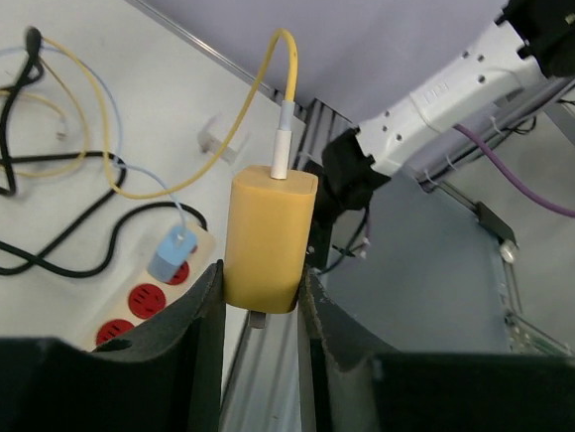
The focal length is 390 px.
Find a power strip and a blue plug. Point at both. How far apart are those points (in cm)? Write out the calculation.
Power strip: at (149, 295), depth ≈ 37.8 cm
Blue plug: at (173, 251), depth ≈ 36.7 cm
Offset in the image plane ≈ 5.1 cm
Depth offset = 37.8 - 36.7 = 1.1 cm
Total distance = √(offset in the image plane² + depth offset²) = √(5.1² + 1.1²) = 5.2 cm
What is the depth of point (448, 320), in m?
0.66
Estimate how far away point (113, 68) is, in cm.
54.1
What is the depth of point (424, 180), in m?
0.84
